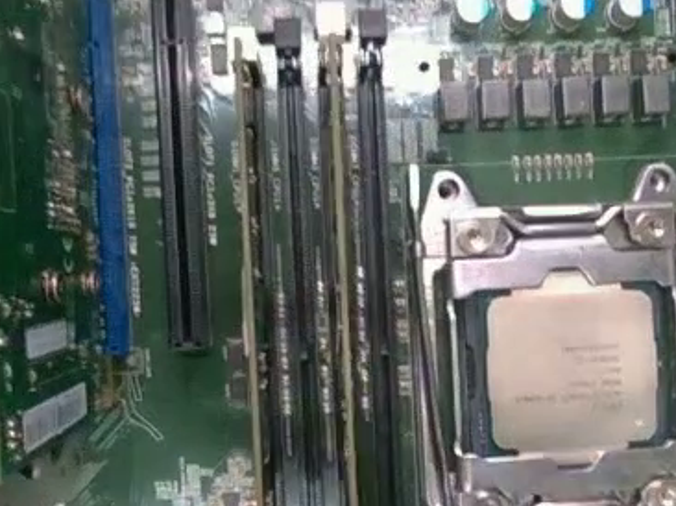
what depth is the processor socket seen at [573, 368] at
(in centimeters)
18.3 cm
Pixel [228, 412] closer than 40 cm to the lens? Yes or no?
yes
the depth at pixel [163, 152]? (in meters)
0.184 m
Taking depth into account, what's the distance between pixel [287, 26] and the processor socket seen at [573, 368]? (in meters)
0.109 m
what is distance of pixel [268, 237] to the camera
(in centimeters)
18.8 cm
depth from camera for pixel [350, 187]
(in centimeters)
18.9 cm
